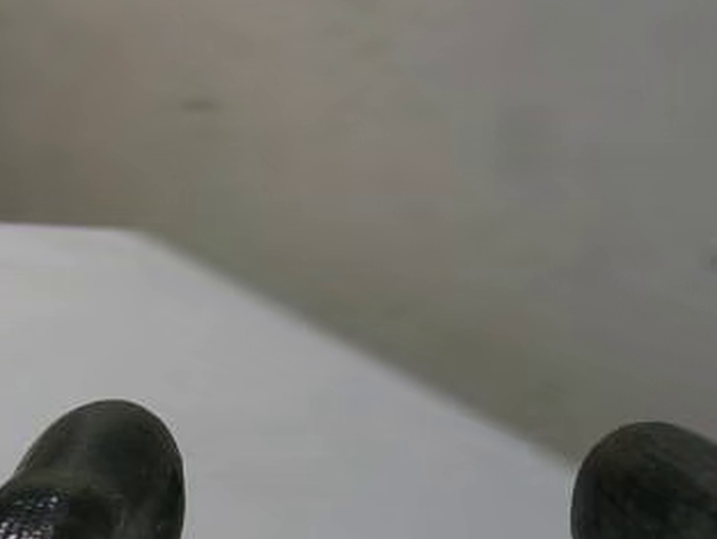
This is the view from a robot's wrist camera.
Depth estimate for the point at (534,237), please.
around 76.8 cm
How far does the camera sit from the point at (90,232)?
around 83.4 cm
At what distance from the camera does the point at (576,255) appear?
around 75.9 cm
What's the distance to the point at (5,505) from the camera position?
around 7.0 cm
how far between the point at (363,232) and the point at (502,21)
around 20.5 cm
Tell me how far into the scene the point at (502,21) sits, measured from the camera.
around 78.0 cm
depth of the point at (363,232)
around 82.9 cm
